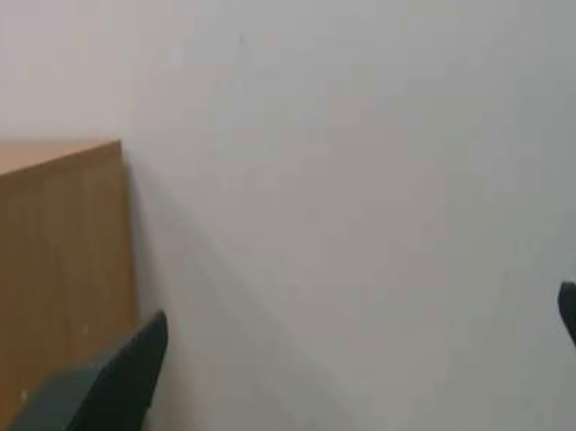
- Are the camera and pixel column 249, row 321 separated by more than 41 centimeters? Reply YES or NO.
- YES
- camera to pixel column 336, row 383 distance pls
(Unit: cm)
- That's 76.8 centimeters.
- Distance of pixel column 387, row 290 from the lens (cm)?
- The camera is 73.8 centimeters from pixel column 387, row 290.
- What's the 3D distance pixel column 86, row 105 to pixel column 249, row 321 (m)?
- Best guess: 0.333 meters.
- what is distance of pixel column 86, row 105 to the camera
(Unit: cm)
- 72.3 centimeters or so.
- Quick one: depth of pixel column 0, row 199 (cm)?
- 44.8 centimeters, roughly.
